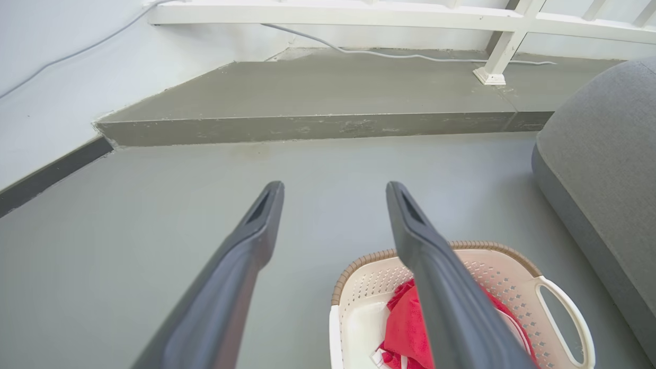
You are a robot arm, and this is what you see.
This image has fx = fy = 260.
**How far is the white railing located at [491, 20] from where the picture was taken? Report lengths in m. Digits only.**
0.598

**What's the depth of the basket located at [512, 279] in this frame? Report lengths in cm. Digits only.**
36.7

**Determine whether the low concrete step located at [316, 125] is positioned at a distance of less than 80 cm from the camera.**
Yes.

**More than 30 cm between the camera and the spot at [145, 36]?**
Yes.

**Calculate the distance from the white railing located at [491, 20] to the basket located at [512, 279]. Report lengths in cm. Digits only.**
59.5

